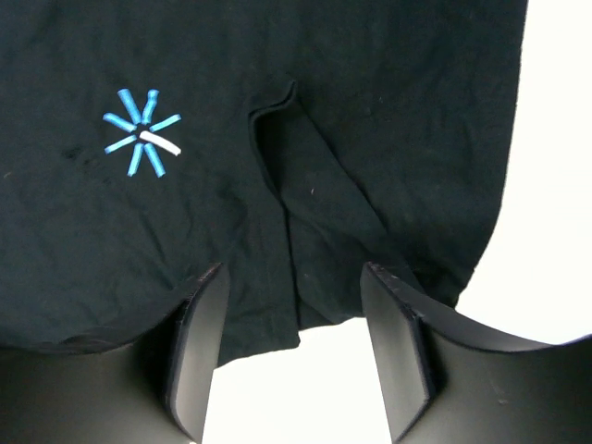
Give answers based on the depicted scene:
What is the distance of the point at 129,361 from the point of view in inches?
2.51

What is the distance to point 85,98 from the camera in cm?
22.0

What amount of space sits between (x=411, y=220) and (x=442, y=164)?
0.03 meters

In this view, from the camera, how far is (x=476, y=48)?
17.1 cm

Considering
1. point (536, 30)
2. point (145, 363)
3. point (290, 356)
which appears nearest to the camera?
point (145, 363)

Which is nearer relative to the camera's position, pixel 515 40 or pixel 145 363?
pixel 145 363

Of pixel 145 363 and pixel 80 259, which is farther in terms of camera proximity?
pixel 80 259

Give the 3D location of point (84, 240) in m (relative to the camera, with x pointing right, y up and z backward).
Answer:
(-0.143, -0.013, -0.249)

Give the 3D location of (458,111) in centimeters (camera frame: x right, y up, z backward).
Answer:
(8.2, 5.4, -18.0)

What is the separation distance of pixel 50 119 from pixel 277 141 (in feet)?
0.49

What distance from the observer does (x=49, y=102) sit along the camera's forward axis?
22.6 cm

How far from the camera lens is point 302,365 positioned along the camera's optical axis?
0.24 m

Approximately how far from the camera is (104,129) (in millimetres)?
223

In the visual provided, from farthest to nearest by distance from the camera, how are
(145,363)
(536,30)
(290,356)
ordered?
1. (290,356)
2. (536,30)
3. (145,363)

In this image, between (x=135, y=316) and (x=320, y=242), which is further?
(x=320, y=242)

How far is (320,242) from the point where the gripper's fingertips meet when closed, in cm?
6.4

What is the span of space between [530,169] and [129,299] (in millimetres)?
259

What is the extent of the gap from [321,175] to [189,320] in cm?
12.5

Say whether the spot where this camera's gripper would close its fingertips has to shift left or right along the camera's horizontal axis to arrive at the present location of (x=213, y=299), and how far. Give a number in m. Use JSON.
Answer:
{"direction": "left", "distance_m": 0.027}

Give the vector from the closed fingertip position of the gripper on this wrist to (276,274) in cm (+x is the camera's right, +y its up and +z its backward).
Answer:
(-1.0, -1.1, -7.0)

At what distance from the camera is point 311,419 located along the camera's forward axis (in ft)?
0.83

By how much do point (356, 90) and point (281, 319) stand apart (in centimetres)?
14.0

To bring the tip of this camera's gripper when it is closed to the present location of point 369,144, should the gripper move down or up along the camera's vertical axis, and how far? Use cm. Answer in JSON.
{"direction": "up", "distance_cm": 6.1}

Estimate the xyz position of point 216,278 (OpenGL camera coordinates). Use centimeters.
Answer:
(-2.6, -2.0, -12.7)

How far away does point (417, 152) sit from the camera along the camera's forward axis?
0.620 ft

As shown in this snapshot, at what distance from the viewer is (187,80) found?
20.5cm

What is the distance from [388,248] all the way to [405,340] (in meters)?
0.12
